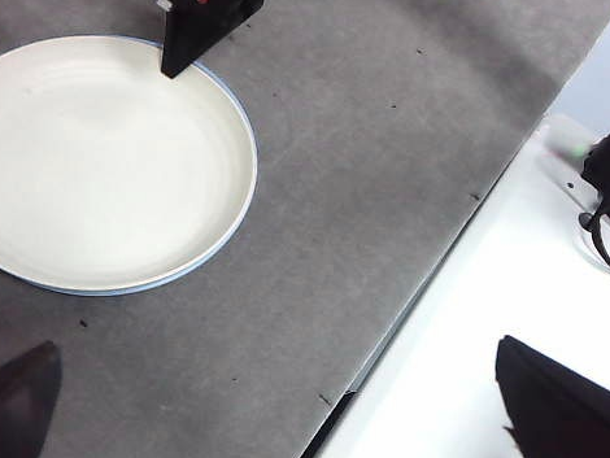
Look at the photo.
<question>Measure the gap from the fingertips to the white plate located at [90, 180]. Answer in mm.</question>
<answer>317 mm</answer>
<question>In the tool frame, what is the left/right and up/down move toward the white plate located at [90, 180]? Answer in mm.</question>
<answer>left: 132 mm, down: 50 mm</answer>
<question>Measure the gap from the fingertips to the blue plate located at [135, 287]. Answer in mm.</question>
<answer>263 mm</answer>
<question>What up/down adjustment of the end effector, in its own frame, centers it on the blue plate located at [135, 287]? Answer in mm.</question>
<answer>down: 102 mm</answer>
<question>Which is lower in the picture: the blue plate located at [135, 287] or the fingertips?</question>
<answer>the fingertips</answer>
